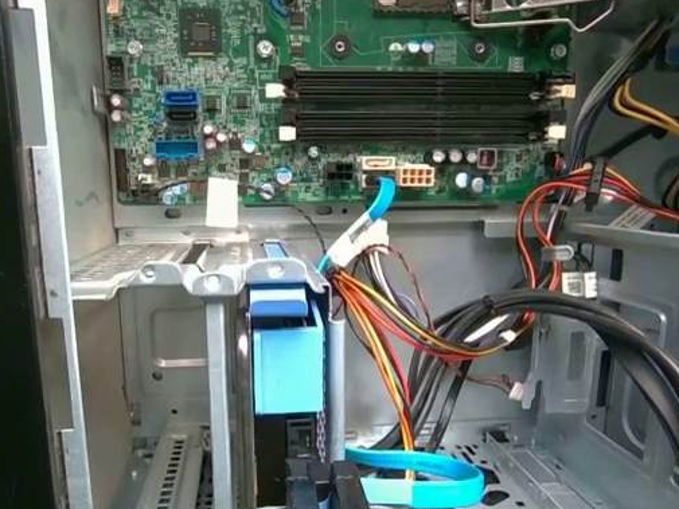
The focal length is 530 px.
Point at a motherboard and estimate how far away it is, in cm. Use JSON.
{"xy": [299, 79], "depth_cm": 27.3}
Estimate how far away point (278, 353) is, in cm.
15.9
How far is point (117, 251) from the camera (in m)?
0.25
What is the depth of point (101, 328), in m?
0.26
